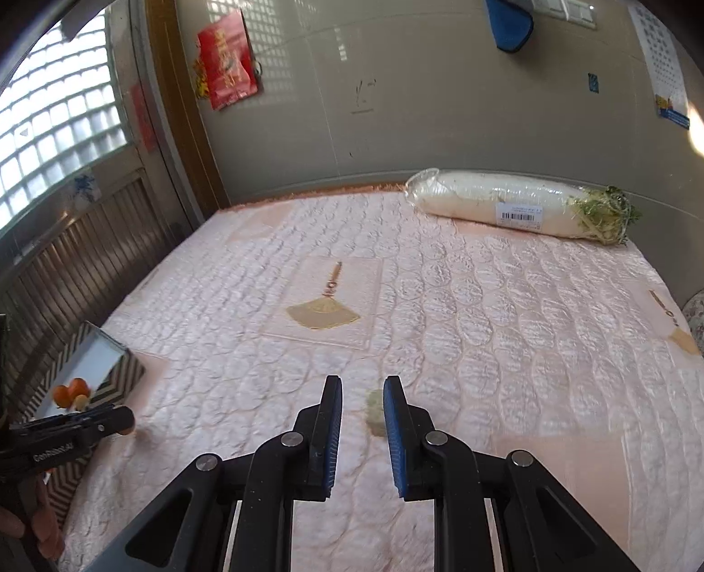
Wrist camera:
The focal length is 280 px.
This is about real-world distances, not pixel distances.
the spot at (x=394, y=377) distance from the spot at (x=415, y=237): 26 centimeters
the spot at (x=304, y=361) distance from the spot at (x=204, y=113): 80 centimeters
the spot at (x=544, y=288) distance from the spot at (x=563, y=418): 14 centimeters
the spot at (x=304, y=361) distance from viewpoint: 22 centimeters
the spot at (x=544, y=288) distance to camera: 23 centimeters
the spot at (x=563, y=418) distance from viewpoint: 13 centimeters
